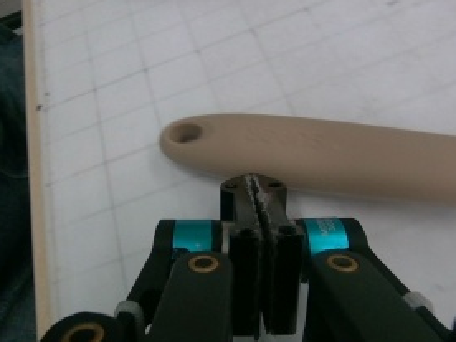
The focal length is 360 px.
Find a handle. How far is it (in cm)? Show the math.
Position in the image: (356, 159)
Edge pixels: (359, 195), (366, 126)
Span in the image = sqrt((366 - 359)**2 + (195 - 126)**2) = 69 px
Actual span ~ 2.0 cm
Distance from the camera = focal length * actual span / span in the image = 360 * 2.0 / 69 = 10.4 cm
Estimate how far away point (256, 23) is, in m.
0.152
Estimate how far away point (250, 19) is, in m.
0.154
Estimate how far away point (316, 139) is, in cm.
10.6
